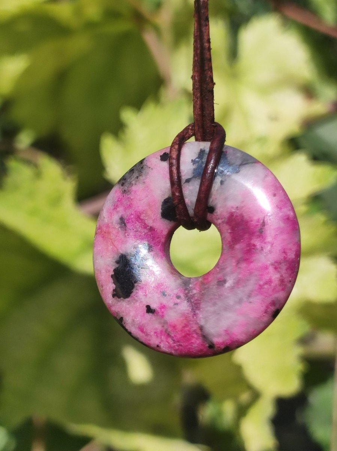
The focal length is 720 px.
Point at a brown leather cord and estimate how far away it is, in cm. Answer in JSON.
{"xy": [208, 178], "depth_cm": 12.3}
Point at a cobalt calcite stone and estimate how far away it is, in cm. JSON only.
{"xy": [214, 291], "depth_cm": 12.2}
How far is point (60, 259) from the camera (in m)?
0.17
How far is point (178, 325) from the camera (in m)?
0.12
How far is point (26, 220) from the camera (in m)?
0.17
